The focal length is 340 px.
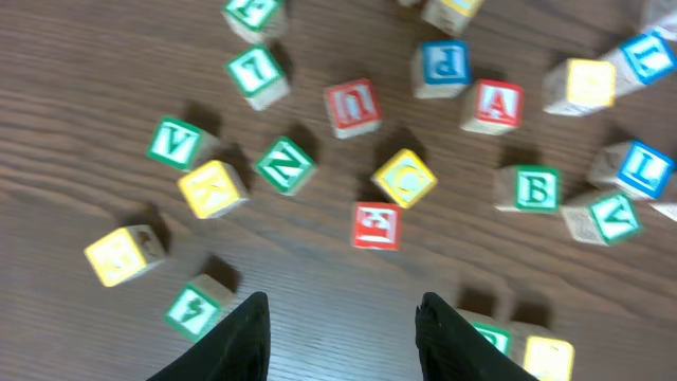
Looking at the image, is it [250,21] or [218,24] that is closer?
[250,21]

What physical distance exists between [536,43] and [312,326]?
10.91 inches

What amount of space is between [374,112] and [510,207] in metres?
0.116

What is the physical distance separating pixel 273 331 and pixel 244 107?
0.556 ft

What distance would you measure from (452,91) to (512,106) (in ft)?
0.137

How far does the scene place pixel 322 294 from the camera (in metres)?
0.256

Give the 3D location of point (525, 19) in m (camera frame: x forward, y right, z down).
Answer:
(0.267, 0.144, -0.134)

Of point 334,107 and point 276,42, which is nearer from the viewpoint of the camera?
point 334,107

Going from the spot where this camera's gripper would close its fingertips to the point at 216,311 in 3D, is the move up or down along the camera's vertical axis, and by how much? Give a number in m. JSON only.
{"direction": "down", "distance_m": 0.046}

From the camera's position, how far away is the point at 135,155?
0.258 m

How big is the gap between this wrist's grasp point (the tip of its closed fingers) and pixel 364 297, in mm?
168

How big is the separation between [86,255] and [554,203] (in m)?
0.338

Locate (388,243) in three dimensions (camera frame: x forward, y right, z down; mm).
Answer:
(228, 32, 35)

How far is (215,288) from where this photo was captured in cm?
24.3

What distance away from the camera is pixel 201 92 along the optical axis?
10.26 inches

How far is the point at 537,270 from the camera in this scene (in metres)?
0.259

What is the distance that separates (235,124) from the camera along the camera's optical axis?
0.260 m

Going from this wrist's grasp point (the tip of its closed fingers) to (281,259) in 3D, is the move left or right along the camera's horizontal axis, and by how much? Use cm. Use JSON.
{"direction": "left", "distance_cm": 4.3}

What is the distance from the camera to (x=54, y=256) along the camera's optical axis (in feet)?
0.833

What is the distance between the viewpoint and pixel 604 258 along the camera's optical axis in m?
0.260

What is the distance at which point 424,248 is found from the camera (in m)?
0.258

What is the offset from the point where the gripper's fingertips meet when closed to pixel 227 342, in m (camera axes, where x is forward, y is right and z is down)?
(-0.029, -0.021, -0.004)

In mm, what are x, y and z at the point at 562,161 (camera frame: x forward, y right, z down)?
(262, 170, -23)

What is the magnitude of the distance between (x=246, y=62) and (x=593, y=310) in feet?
1.024

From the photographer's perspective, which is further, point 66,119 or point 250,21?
point 66,119
